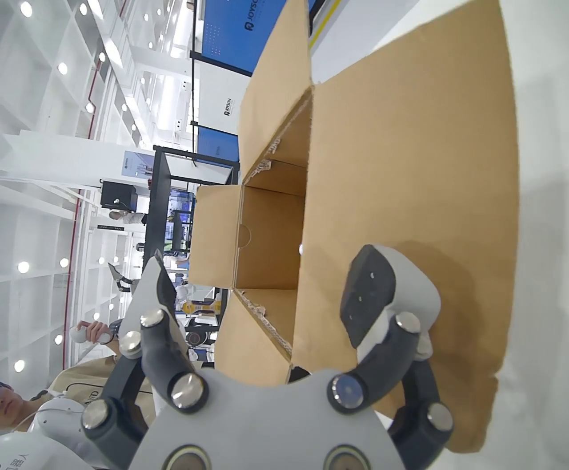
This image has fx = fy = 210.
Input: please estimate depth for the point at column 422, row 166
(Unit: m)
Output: 0.123 metres
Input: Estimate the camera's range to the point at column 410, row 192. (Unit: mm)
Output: 127 millimetres
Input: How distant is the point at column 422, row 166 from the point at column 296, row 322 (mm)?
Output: 143 millimetres
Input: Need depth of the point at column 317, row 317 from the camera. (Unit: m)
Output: 0.164 metres
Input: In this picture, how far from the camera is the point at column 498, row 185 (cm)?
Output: 10.0 centimetres
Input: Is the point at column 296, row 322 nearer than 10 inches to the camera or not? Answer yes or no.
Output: yes
